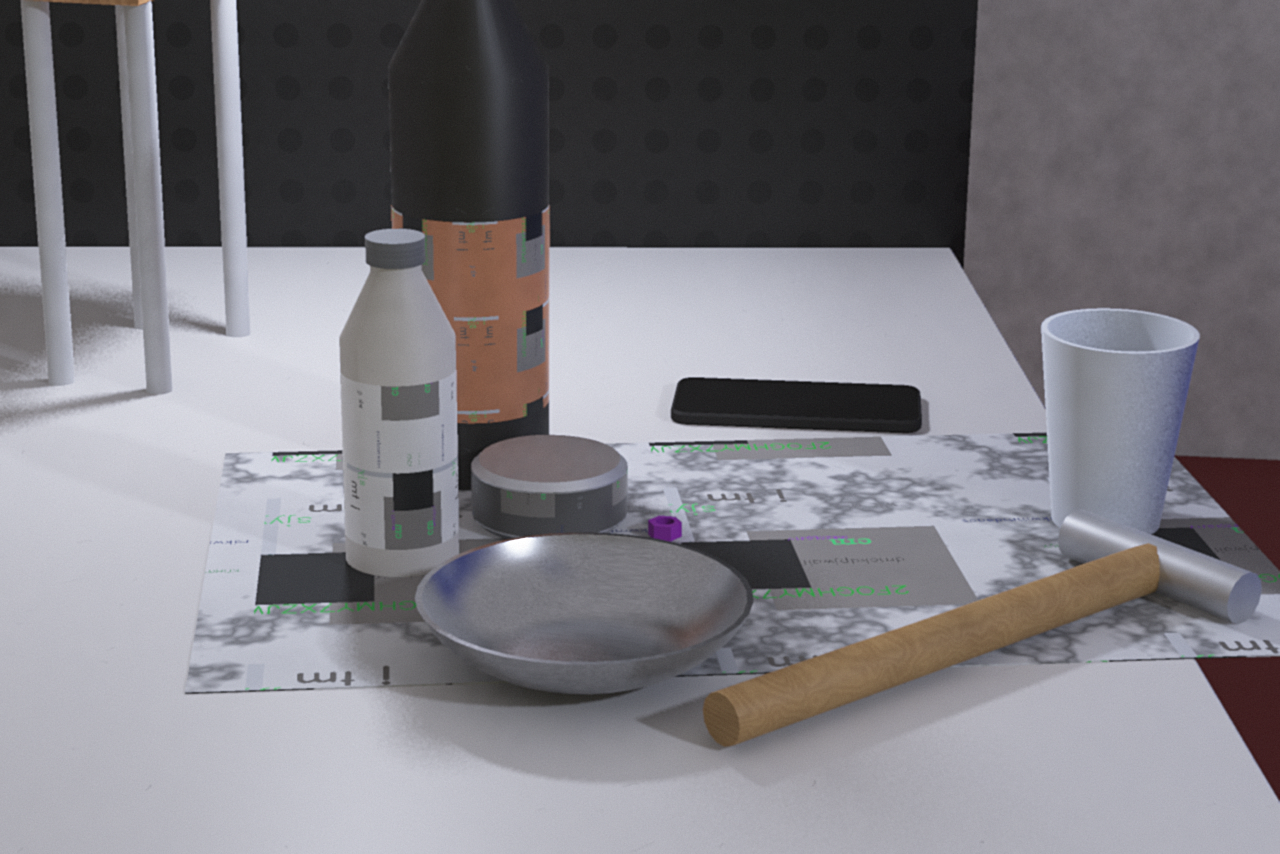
### What's the range from the camera to the phone at <797, 405>? Round it.
The distance between the lens and the phone at <797, 405> is 1.5 meters.

### Please give distance of the hammer at <988, 625> from the bottle at <398, 416>. Round it.
The Euclidean distance from the hammer at <988, 625> to the bottle at <398, 416> measures 0.3 meters.

### What's the depth of the bottle at <398, 416> in this frame? Round it.
The bottle at <398, 416> is at a depth of 1.2 meters.

### Does the spot at pixel <992, 73> lie farther from the camera than the hammer at <988, 625>?
yes

### What's the distance to the spot at pixel <517, 650> from the camera position? Round it.
The camera depth at the spot at pixel <517, 650> is 1.2 meters.

### am i right that the spot at pixel <395, 179> is further from camera than the spot at pixel <823, 746>
yes

### dist the bowl at <584, 610> to the phone at <797, 405>? Round it.
distance from the bowl at <584, 610> to the phone at <797, 405> is roughly 0.3 meters

### The spot at pixel <534, 405> is how far from the camera? Round it.
Along the camera's viewing axis, the spot at pixel <534, 405> is 1.4 meters out.

